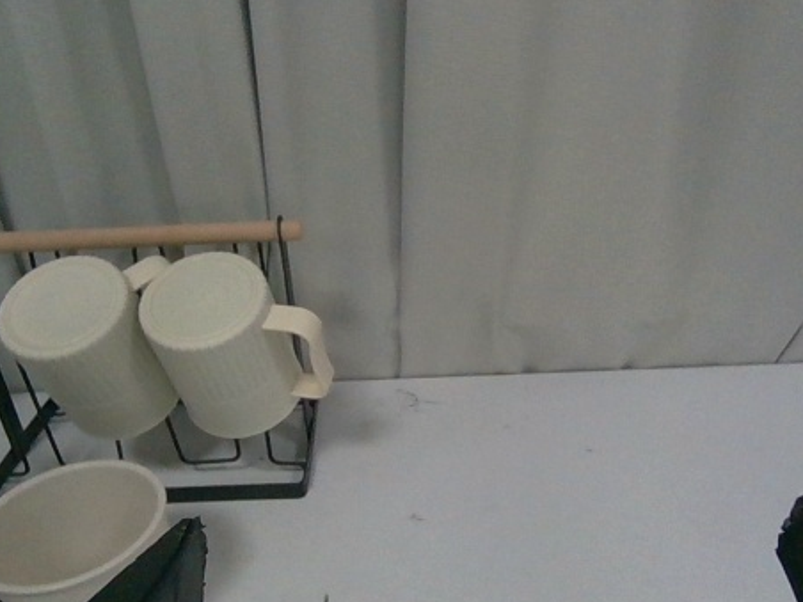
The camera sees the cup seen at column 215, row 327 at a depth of 39.6 centimeters.
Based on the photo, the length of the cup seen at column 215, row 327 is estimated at 11.8 centimeters.
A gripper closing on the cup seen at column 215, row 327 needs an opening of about 8.3 centimeters.
